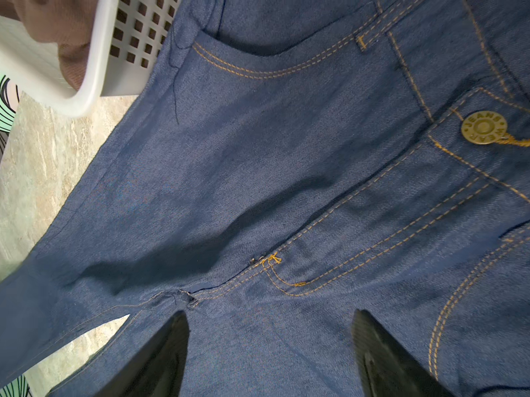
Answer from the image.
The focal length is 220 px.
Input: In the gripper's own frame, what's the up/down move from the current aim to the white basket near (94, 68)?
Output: Up 93 mm
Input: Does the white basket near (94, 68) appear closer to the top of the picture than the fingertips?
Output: Yes
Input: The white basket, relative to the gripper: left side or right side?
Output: Left
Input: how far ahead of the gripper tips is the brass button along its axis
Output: Roughly 80 mm
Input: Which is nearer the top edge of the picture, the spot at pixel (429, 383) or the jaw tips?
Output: The jaw tips
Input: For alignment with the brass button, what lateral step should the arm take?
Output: Right 134 mm
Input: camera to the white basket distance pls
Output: Roughly 146 mm
